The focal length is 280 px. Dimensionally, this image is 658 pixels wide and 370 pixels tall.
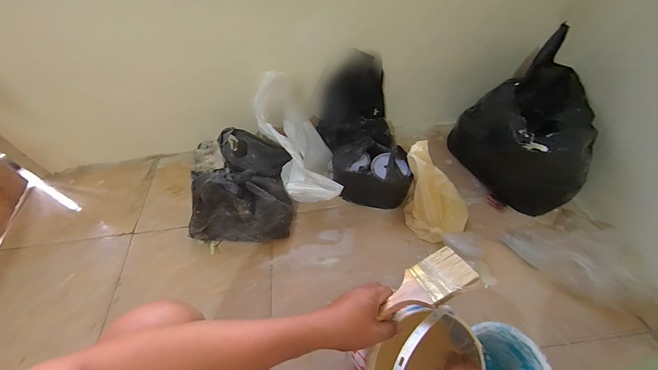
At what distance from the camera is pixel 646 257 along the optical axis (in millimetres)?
678

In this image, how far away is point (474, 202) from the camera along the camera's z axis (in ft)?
2.606

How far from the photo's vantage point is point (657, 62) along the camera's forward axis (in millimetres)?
806

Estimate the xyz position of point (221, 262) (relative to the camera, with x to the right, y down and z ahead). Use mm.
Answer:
(-284, 206, 745)

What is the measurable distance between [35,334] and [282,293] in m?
0.588

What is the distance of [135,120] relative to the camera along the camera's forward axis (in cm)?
93.6

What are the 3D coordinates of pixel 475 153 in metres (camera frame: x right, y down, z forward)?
(0.419, -0.090, 0.805)

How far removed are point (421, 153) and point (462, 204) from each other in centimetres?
19.1

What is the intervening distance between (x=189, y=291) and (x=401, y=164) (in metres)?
0.630

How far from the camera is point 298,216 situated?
814 mm

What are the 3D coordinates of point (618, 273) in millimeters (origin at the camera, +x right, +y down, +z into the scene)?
(582, 178, 565)

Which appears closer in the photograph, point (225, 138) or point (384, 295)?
point (384, 295)

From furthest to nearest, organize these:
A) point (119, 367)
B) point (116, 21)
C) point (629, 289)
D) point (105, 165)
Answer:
point (105, 165) → point (116, 21) → point (629, 289) → point (119, 367)

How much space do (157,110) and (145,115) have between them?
1.75 inches

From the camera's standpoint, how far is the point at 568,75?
2.444 ft

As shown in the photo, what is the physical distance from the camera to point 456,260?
1.317 feet

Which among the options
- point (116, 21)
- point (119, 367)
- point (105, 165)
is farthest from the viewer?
point (105, 165)

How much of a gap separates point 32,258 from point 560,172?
1.415 meters

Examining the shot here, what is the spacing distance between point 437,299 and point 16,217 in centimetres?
123.9

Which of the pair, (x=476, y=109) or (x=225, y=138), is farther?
(x=476, y=109)

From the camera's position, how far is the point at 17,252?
82.3cm

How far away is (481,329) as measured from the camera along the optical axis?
504mm

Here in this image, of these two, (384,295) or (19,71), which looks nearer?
(384,295)
